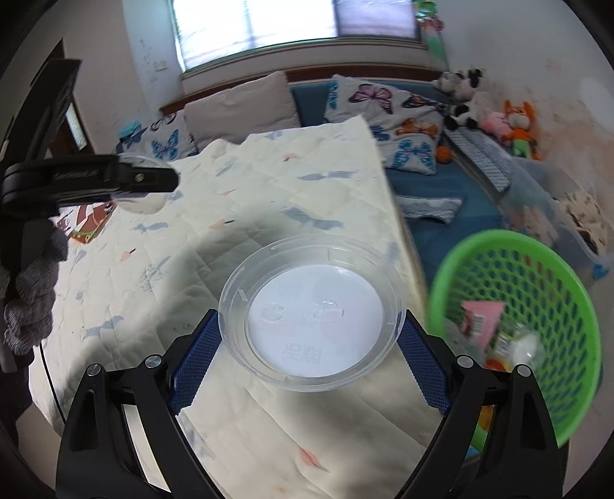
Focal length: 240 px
If I'm looking through this camera, how far away is pixel (x=194, y=67)? approximately 143.1cm
The lid at pixel (x=312, y=316) is it farther from camera than pixel (x=461, y=282)? (yes/no) no
does pixel (x=386, y=136) exceed 70cm in distance from the camera
(yes/no) yes
